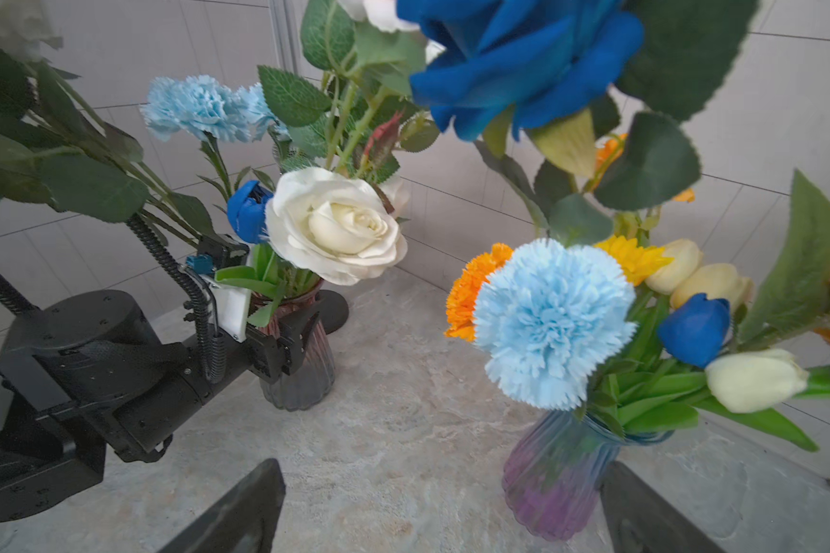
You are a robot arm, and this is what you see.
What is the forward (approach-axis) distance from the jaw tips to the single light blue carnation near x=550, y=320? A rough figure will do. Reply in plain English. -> 0.05 meters more.
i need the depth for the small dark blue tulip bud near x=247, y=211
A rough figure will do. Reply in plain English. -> Its depth is about 0.21 meters.
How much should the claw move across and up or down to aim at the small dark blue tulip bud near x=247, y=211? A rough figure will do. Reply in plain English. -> 0.13 meters to the left and 0.03 meters up.
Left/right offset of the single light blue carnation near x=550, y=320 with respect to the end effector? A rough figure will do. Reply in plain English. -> 0.04 meters to the right, approximately.
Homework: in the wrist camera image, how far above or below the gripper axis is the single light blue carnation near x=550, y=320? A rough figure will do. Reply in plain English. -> A correction of 0.02 meters up.
